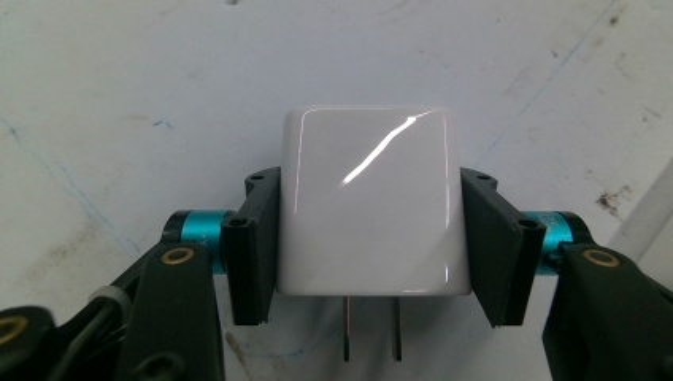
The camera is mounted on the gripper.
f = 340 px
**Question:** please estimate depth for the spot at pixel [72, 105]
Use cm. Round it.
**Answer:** 12 centimetres

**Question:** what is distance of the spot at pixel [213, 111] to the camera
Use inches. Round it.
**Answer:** 5 inches

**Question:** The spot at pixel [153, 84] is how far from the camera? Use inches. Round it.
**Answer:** 5 inches

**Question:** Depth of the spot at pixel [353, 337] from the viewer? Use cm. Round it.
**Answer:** 9 centimetres

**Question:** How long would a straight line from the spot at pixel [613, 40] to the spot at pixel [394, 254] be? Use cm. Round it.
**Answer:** 13 centimetres

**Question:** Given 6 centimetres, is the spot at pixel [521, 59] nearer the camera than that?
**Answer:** no

